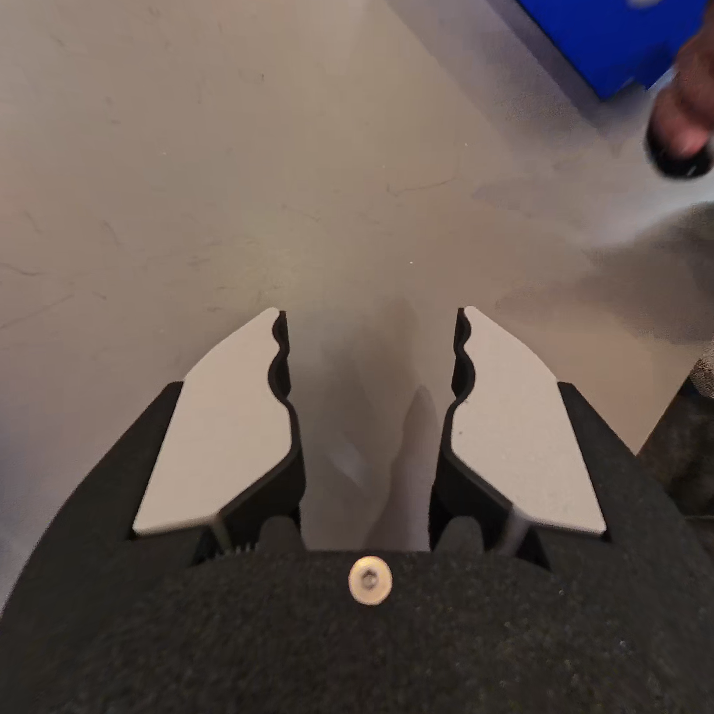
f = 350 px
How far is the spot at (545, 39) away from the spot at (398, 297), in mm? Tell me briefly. Around 276 mm, point to point.
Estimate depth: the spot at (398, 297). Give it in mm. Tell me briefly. 192 mm from the camera.
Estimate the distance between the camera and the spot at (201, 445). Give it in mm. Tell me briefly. Looks like 76 mm.
